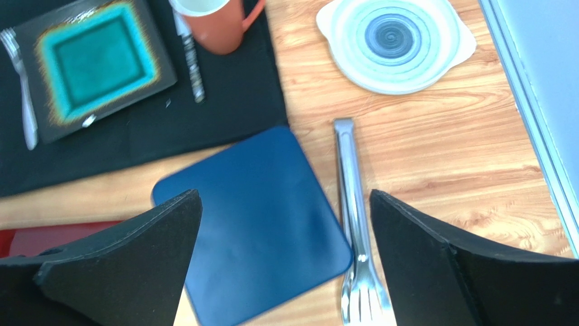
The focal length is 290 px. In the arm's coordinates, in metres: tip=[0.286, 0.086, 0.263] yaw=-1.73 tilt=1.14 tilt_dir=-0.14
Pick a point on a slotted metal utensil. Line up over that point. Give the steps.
Slotted metal utensil: pixel (367, 307)
Where the gripper would land: (297, 218)
Gap right in the picture ≈ 0.078 m
Gap up in the picture ≈ -0.099 m
Picture right, in the arm's axes = (cos(yaw), sin(yaw)) = (cos(-1.73), sin(-1.73)) = (-0.159, -0.987)
Picture up, in the arm's axes = (-sin(yaw), cos(yaw)) = (0.987, -0.159)
Move = gap right × picture right + gap up × picture up = 0.078 × (-0.159, -0.987) + (-0.099) × (0.987, -0.159) = (-0.110, -0.061) m
Target = tip + move = (0.286, 0.086) + (-0.110, -0.061) = (0.176, 0.025) m
Length of the move = √((-0.110)² + (-0.061)²) = 0.126 m
Lined up already (within 0.02 m)? 0.126 ≥ 0.02, so no
